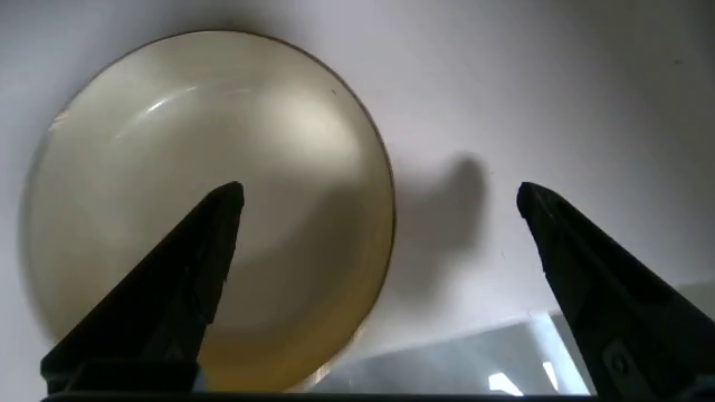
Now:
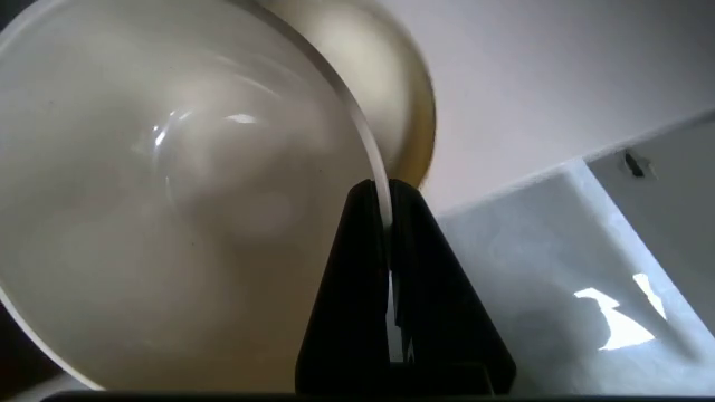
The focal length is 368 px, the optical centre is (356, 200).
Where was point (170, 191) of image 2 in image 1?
out of view
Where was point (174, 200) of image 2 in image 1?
out of view
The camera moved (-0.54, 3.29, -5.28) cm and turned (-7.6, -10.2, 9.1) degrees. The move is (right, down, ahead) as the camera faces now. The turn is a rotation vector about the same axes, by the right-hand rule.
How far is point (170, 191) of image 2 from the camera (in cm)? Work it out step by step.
Match in image 1: out of view, so can't triangulate
Depth ~ 18.1 cm
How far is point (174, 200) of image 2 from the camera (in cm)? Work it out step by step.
Match in image 1: out of view, so can't triangulate
Depth ~ 18.0 cm
